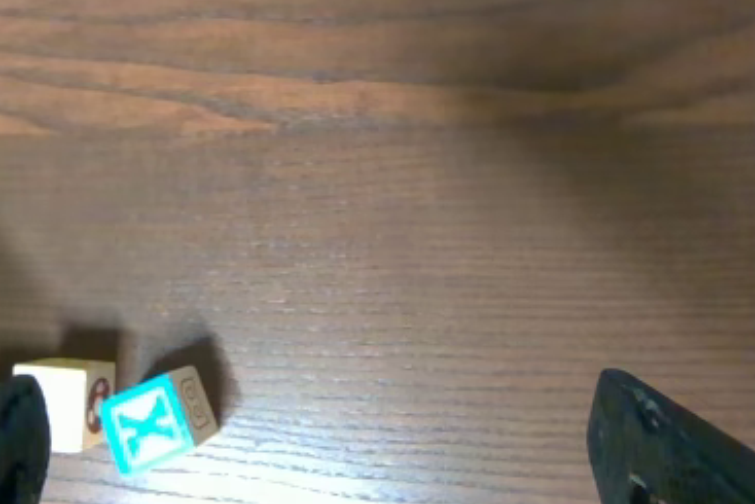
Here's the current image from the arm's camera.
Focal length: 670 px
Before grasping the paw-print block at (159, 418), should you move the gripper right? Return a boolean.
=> False
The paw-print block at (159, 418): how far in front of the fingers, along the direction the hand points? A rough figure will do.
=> 11 cm
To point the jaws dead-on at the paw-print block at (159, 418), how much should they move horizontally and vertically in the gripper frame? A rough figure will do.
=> 5 cm left; 10 cm down
